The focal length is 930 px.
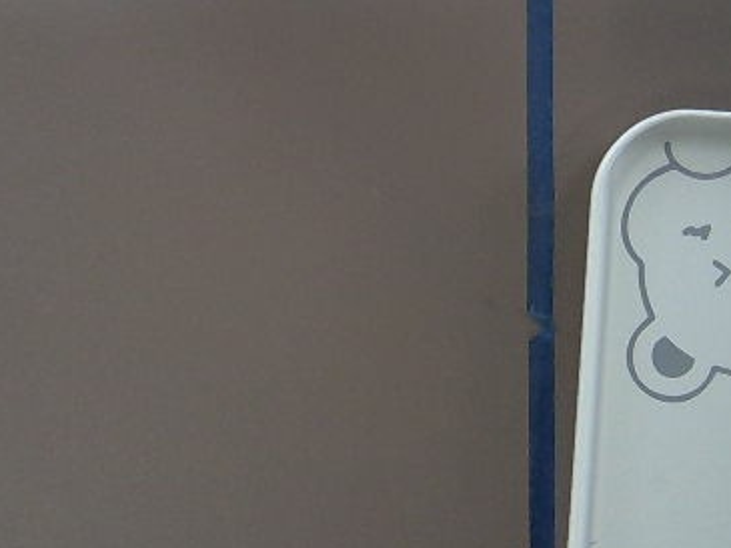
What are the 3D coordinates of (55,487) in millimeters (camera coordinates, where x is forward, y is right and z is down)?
(360, -119, 82)

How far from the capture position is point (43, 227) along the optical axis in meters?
0.35

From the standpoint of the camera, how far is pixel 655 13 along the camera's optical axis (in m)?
0.35

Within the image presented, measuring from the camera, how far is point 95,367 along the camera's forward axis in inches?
14.03

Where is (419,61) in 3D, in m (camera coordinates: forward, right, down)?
(0.350, 0.021, -0.081)

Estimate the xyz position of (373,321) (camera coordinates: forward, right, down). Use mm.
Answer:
(358, 3, 18)

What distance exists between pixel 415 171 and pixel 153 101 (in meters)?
0.10

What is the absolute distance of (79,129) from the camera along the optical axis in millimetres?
348

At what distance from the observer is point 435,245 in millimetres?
356

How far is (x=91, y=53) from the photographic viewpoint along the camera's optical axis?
34.6 centimetres

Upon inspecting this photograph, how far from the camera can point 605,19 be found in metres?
0.35

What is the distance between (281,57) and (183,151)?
52 mm

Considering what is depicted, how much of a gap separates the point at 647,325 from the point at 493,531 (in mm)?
99

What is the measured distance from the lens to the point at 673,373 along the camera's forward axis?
0.36 m

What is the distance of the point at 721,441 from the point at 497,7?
18.7 centimetres

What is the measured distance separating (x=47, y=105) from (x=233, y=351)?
117 mm

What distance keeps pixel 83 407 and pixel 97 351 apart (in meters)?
0.02

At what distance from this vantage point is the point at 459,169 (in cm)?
35.4
